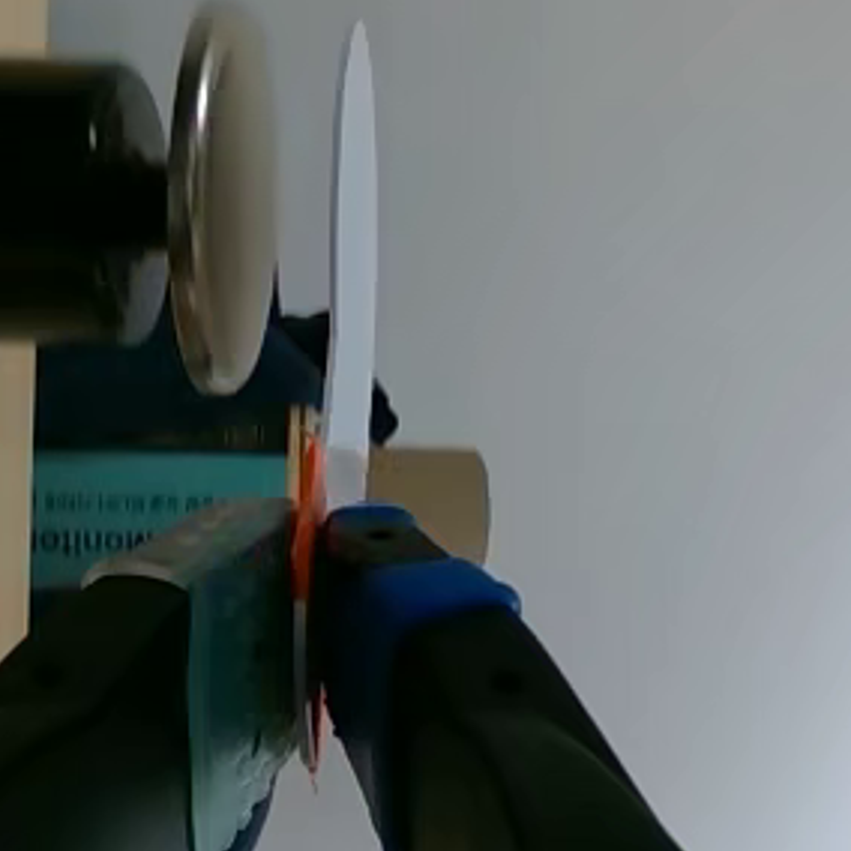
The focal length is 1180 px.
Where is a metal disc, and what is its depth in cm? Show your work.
Pixel: (220, 190)
Opposite edges: (223, 4), (223, 394)
Span in pixels = 394 - 4 = 390 px
Real span: about 4.6 cm
Depth = focal length * real span / span in pixels = 1180 * 4.6 / 390 = 13.9 cm
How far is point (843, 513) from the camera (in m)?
1.193
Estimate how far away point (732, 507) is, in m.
1.193
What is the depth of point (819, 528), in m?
1.206
